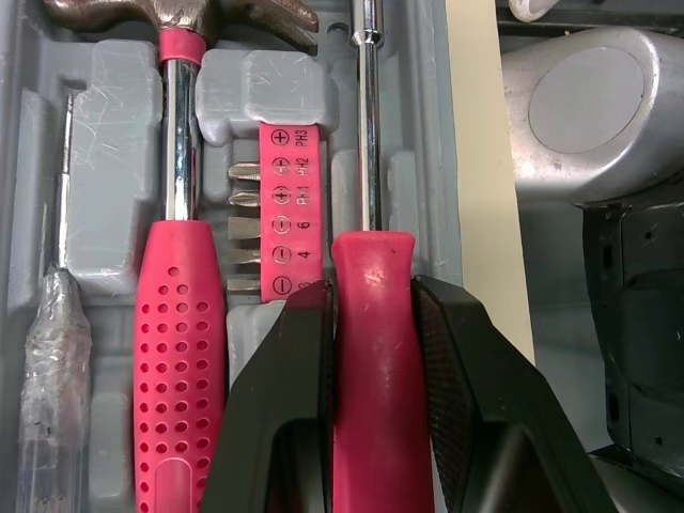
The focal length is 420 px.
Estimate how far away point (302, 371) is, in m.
0.065
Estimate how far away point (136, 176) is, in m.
0.111
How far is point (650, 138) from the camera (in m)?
0.210
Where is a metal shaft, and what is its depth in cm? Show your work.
Pixel: (182, 141)
Edge pixels: (181, 60), (181, 219)
Size in pixels = 219 - 60 = 159 px
Actual size ≈ 4.4 cm
Distance = focal length · actual size / size in pixels = 420 · 4.4 / 159 = 11.6 cm
